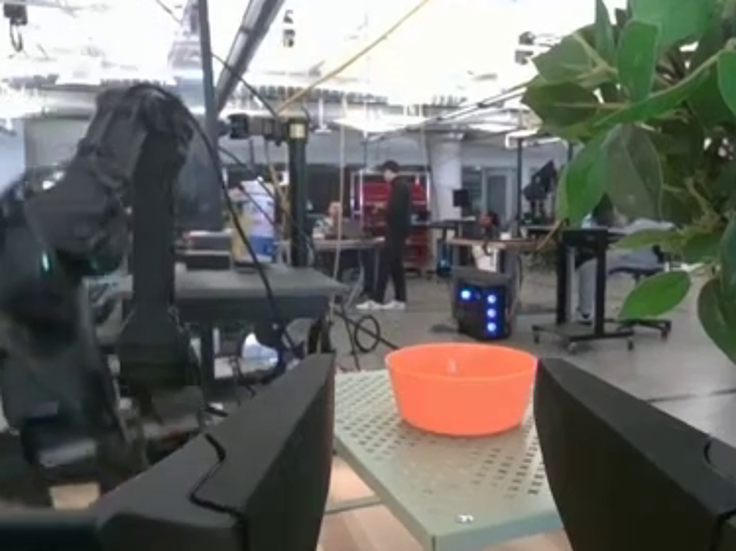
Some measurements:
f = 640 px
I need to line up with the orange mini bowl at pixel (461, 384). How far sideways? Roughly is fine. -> 0.05 m to the right
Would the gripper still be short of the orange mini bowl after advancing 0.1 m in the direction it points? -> Yes
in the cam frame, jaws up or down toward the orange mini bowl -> Down
